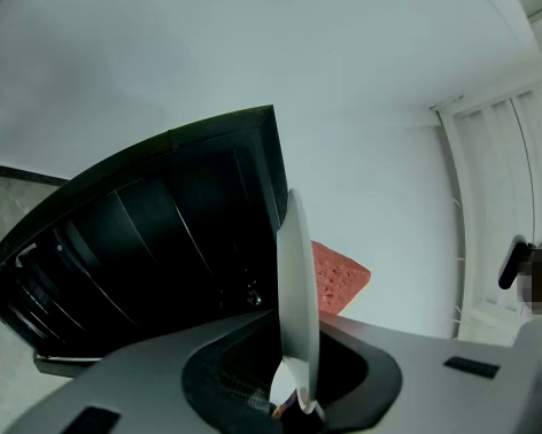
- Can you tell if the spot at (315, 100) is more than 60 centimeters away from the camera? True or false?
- true
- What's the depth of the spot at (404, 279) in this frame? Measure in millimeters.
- Estimated at 1004 millimeters.
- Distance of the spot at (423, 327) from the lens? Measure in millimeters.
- Roughly 1048 millimeters.
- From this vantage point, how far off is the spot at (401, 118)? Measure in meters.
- The spot at (401, 118) sits about 0.945 meters away.
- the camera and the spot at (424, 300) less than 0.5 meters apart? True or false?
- false
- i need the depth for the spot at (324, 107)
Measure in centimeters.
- It's about 82.5 centimeters away.
